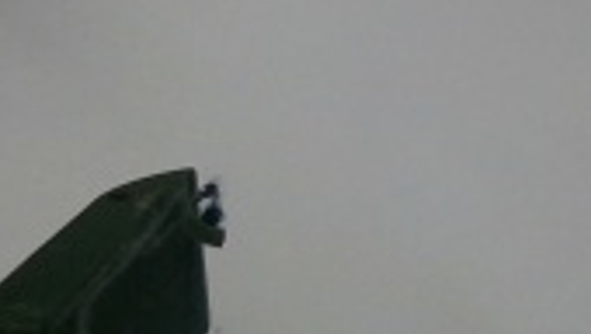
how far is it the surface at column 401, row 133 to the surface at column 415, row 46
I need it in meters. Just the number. 0.059
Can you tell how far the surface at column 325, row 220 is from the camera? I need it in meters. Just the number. 0.238
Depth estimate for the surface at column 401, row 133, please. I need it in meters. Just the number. 0.274
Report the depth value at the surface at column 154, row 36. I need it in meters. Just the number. 0.301
